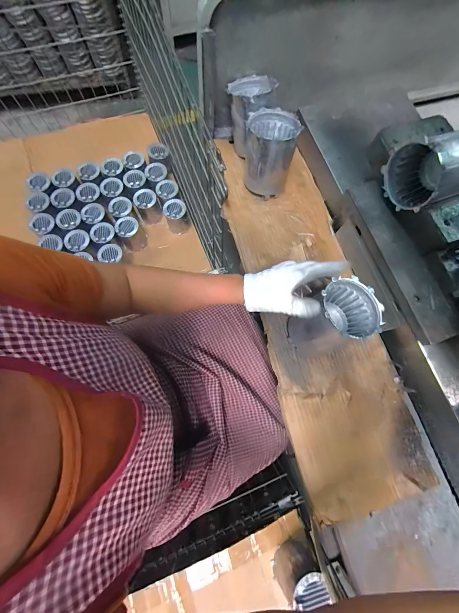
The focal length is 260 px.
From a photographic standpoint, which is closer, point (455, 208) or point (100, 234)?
point (455, 208)

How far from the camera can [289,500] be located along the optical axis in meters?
0.665

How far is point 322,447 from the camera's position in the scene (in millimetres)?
420

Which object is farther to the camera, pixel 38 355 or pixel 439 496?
pixel 439 496

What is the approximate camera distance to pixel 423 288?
40.1 cm

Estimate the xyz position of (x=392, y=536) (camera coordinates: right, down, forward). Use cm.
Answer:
(24.6, 34.7, 39.3)

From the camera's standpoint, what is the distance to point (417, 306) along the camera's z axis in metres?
0.396

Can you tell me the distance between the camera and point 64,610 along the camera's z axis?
167 mm

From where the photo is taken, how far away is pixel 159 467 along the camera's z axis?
0.283 meters

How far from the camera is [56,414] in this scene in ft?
0.737

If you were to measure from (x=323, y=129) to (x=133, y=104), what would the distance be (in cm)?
150.0

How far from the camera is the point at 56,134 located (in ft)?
4.208

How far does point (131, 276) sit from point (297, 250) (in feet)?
1.039

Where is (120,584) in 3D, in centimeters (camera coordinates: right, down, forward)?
(-9.2, 23.4, 22.0)

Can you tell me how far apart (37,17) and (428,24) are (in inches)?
58.94

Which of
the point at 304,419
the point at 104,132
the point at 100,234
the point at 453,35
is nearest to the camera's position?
the point at 304,419

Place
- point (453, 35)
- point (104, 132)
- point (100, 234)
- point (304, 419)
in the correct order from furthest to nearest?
point (104, 132), point (100, 234), point (453, 35), point (304, 419)

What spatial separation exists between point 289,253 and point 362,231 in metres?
0.133

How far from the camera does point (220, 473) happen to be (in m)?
0.506

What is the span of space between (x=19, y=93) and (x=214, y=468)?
1964 millimetres

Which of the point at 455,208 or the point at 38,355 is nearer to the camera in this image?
the point at 38,355

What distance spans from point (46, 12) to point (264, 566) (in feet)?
6.719

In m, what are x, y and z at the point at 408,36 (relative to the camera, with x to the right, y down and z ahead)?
(0.374, -0.563, 0.543)
